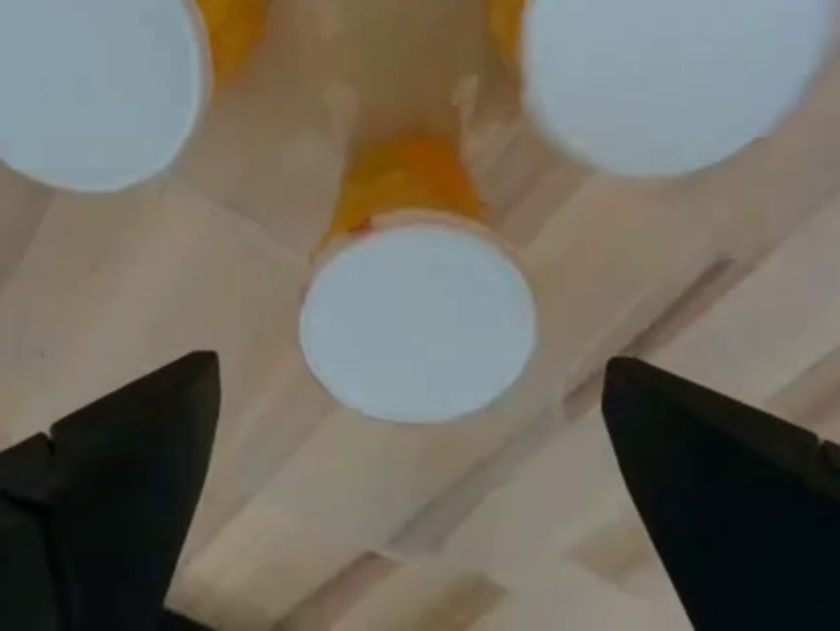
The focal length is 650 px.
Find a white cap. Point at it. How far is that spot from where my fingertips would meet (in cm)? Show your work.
Where the fingertips would meet: at (427, 391), depth ≈ 11.0 cm
White cap: at (677, 22), depth ≈ 7.5 cm
Forward = object depth - fingertip depth = 7.5 - 11.0 = -3.5 cm
Right of the fingertips ≈ 2.6 cm
Down from the fingertips ≈ -4.9 cm
Total distance = sqrt(forward^2 + right^2 + down^2) = sqrt((-3.5)^2 + 2.6^2 + (-4.9)^2) = 6.6 cm
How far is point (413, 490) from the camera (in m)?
0.217
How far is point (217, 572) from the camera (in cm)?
23.9
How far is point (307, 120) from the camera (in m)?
0.174
